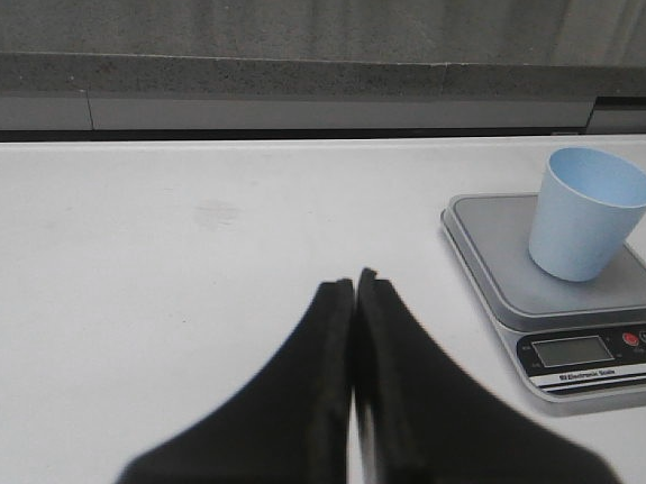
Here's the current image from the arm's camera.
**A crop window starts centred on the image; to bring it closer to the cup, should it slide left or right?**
right

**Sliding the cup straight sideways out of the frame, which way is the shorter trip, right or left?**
right

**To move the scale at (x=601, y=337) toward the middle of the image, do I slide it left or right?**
left

